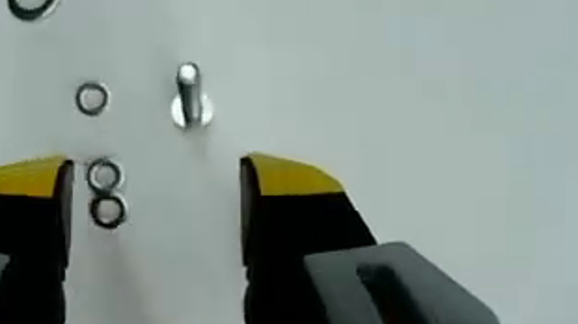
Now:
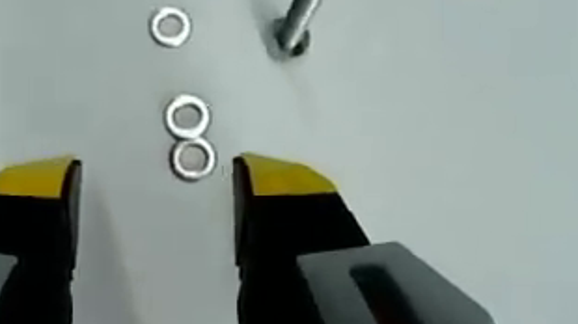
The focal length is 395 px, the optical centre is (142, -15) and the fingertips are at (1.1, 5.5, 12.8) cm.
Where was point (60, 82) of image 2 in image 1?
[5, 143]
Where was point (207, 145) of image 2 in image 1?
[122, 198]
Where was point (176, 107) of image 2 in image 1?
[97, 166]
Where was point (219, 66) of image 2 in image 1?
[133, 133]
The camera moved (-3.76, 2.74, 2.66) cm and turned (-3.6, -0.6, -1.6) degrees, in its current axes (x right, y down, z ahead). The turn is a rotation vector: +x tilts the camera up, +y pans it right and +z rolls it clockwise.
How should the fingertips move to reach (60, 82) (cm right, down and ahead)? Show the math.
Match in image 1: (5, 143)
Lens distortion: too large to triangulate
Depth ≈ 17.2 cm
Right of the camera ≈ -3.7 cm
Down from the camera ≈ 4.4 cm
Offset = (right, down, depth) − fingertips = (-3.7, 4.4, 17.2) − (1.1, 5.5, 12.8) = (-4.8, -1.1, 4.4) cm
Is that point where the fingertips would close? no
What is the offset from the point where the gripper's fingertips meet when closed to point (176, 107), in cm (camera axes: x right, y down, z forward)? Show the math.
Match in image 1: (97, 166)
Lens distortion: too large to triangulate
Depth ≈ 16.0 cm
Right of the camera ≈ 1.4 cm
Down from the camera ≈ 5.1 cm
Offset = (right, down, depth) − fingertips = (1.4, 5.1, 16.0) − (1.1, 5.5, 12.8) = (0.3, -0.4, 3.2) cm
Is that point where the fingertips would close? no
